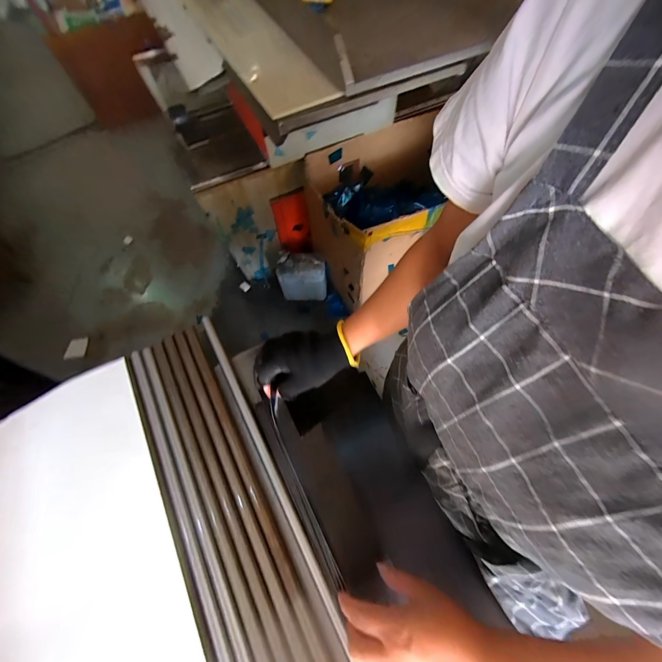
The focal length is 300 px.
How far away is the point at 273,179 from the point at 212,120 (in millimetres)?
758

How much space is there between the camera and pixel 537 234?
171 millimetres

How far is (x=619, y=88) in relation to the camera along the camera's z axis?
5.35 inches

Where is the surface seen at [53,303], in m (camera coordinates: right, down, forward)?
(-1.519, -0.149, 1.662)

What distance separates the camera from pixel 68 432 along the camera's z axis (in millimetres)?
475

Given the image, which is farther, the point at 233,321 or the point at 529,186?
the point at 233,321

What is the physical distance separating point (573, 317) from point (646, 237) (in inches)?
1.80

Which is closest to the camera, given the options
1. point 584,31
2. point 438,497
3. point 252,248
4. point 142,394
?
point 584,31

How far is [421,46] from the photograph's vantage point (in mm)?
1198

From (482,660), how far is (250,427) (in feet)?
1.127

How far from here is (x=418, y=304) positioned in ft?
0.890

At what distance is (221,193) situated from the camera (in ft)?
3.753

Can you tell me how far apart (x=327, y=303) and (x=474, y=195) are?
53.55 inches

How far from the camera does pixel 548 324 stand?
175 mm

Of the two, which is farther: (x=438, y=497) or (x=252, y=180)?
(x=252, y=180)

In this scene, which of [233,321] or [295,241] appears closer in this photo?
[295,241]

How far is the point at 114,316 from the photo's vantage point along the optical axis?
1664mm

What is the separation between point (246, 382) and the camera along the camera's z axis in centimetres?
47.9

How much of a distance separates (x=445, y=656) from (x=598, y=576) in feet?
0.632

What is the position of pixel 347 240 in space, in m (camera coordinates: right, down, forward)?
(0.055, -0.296, 0.994)

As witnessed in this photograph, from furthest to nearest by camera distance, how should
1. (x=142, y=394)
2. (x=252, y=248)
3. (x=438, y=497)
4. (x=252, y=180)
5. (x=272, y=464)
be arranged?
(x=252, y=248)
(x=252, y=180)
(x=142, y=394)
(x=272, y=464)
(x=438, y=497)

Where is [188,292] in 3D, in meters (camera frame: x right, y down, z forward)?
(-0.880, -0.237, 1.872)

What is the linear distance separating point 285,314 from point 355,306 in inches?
19.94
